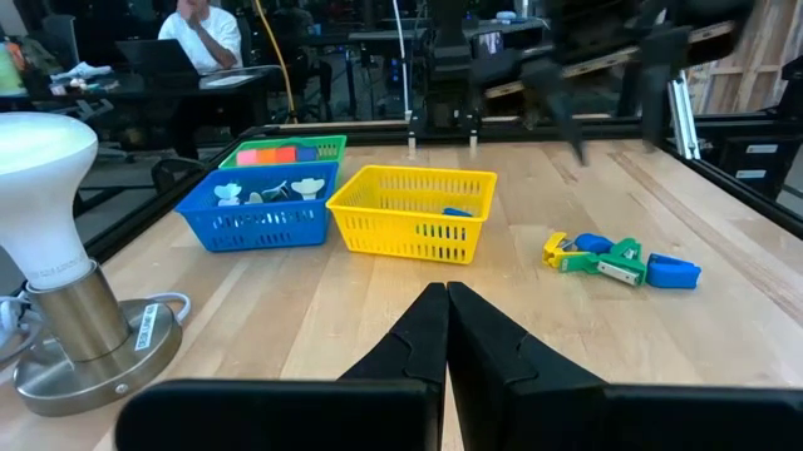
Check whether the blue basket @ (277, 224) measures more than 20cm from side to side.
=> no
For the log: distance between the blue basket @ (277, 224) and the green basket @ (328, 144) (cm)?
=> 21.4cm
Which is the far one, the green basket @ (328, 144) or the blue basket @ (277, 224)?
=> the green basket
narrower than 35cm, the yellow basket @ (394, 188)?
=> yes
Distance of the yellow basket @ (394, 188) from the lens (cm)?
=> 48.0cm
